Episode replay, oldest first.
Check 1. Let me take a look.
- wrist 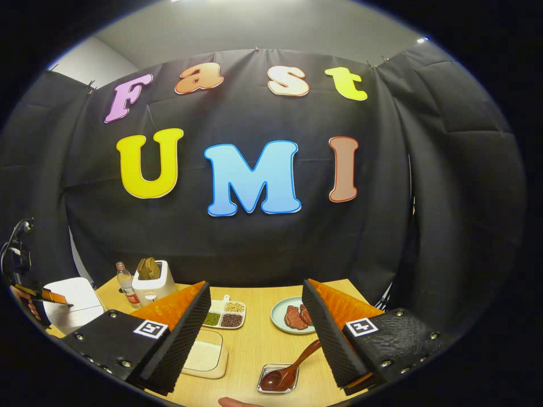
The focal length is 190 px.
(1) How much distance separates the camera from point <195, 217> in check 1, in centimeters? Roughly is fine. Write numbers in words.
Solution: Sixty-five centimetres.
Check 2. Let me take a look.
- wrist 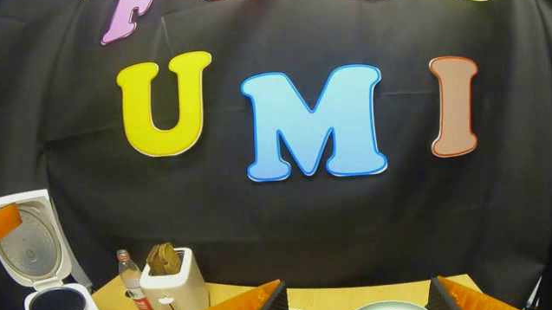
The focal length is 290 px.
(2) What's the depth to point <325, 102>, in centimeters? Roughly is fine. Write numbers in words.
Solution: Sixty-six centimetres.
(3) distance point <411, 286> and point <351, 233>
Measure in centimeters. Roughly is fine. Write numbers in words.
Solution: Twenty-three centimetres.
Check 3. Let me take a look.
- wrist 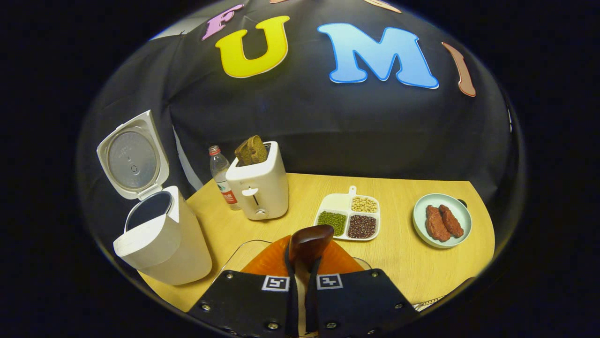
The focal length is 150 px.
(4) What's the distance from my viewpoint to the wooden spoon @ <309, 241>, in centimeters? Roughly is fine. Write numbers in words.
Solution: Eight centimetres.
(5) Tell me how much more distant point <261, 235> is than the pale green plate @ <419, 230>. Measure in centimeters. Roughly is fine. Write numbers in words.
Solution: Eleven centimetres.
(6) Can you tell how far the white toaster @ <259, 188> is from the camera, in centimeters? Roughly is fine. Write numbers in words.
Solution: Thirty-two centimetres.
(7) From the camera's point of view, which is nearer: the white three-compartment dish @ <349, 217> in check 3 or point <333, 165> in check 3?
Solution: The white three-compartment dish @ <349, 217> in check 3.
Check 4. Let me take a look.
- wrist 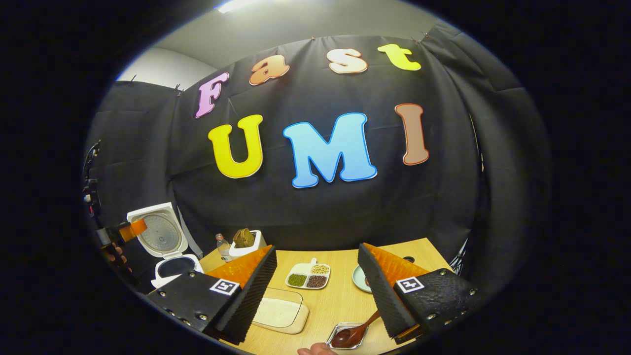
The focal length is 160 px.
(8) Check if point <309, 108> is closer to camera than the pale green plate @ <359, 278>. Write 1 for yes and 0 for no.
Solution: 0
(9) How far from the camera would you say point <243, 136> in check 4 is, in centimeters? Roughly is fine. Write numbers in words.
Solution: Sixty-seven centimetres.
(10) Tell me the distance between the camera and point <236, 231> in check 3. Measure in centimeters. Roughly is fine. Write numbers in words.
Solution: Thirty-five centimetres.
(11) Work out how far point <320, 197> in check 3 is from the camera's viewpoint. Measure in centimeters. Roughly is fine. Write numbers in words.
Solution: Forty-four centimetres.
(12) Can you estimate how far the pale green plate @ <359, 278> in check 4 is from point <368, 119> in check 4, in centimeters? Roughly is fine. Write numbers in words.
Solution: Sixty-eight centimetres.
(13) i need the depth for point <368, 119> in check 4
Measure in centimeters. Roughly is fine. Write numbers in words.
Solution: Fifty-eight centimetres.
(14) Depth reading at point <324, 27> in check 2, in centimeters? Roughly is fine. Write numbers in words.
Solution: Sixty-six centimetres.
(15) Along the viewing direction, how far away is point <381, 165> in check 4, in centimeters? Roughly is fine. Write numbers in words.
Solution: Fifty-nine centimetres.
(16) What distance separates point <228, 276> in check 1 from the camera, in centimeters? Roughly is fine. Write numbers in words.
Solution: Sixty-eight centimetres.
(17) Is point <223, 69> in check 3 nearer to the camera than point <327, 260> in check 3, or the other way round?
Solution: Point <327, 260> in check 3.
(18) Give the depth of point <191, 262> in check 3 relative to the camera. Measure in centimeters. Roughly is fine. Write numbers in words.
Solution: Seventeen centimetres.
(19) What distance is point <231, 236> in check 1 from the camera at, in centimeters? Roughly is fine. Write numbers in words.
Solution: Sixty-seven centimetres.
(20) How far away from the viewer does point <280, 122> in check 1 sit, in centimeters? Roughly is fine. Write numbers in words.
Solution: Sixty-five centimetres.
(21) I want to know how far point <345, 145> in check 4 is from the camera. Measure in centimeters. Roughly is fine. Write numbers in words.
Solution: Sixty-one centimetres.
